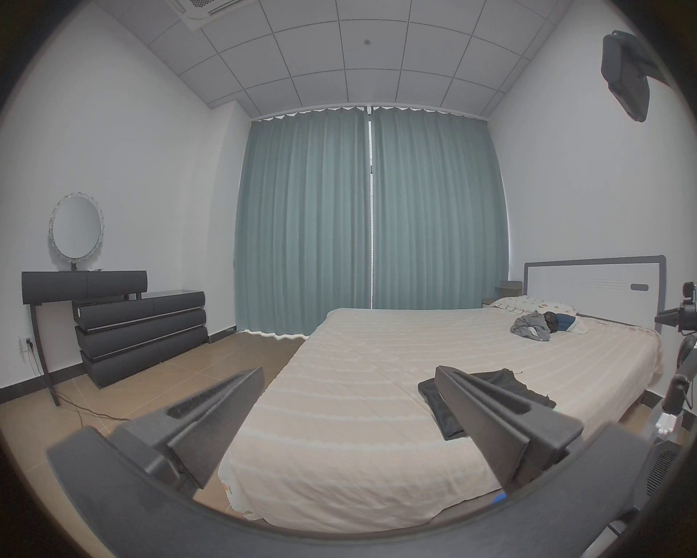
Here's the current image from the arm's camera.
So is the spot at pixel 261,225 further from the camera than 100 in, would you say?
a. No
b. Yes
a.

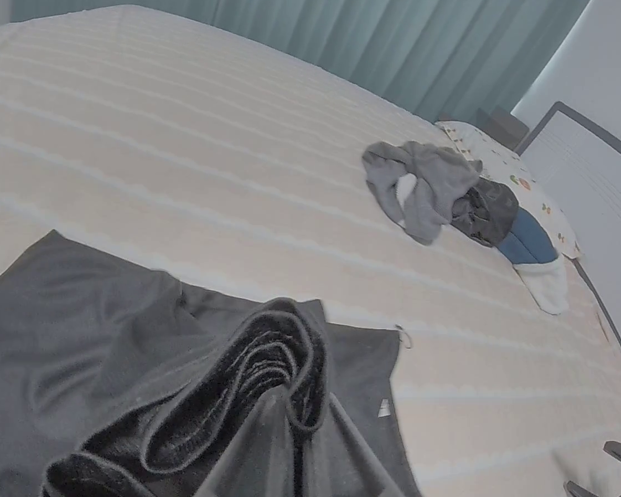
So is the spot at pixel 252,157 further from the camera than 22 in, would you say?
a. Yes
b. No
b.

